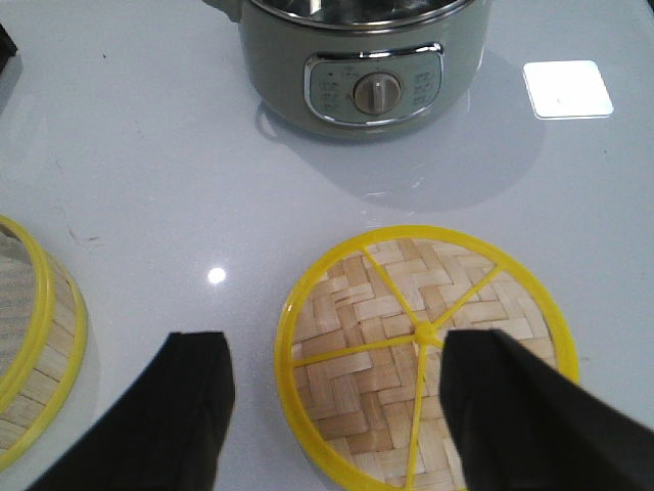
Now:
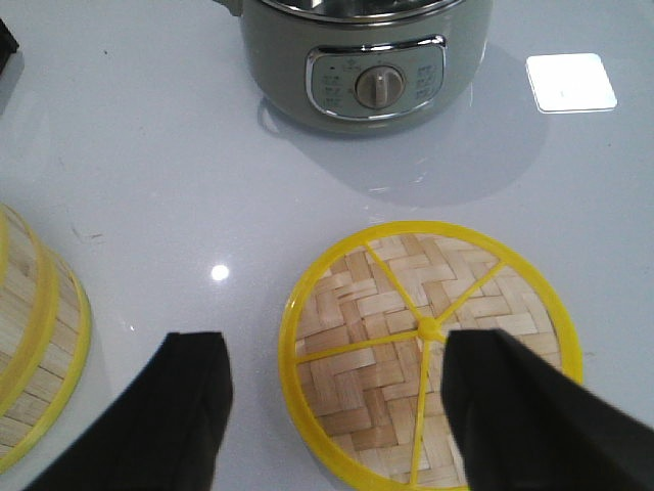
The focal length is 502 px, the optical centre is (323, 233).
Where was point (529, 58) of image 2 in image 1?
[526, 65]
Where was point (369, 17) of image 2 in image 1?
[367, 25]
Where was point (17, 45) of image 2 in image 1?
[16, 48]
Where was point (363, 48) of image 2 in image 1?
[361, 55]
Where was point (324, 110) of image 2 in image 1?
[322, 116]
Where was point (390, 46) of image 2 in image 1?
[388, 53]
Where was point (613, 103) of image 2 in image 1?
[610, 110]
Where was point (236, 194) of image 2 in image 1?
[234, 198]
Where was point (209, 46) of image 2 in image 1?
[209, 51]
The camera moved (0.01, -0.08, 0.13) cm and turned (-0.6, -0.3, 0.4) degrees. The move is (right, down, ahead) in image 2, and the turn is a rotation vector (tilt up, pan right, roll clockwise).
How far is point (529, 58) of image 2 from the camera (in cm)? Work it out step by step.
Same point in image 1: (526, 65)
Lens distortion: small
Corrected for the turn = (526, 65) rotated by (0.6, 0.3, -0.4) degrees = (529, 57)
Parallax in y = 57 - 58 = -1 px, too small to triangulate
Estimated depth ~ 56.2 cm
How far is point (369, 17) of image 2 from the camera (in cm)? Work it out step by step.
Same point in image 1: (367, 25)
Lens distortion: small
Corrected for the turn = (367, 25) rotated by (0.6, 0.3, -0.4) degrees = (368, 18)
Parallax in x = 368 - 369 = -1 px, too small to triangulate
Estimated depth ~ 38.9 cm
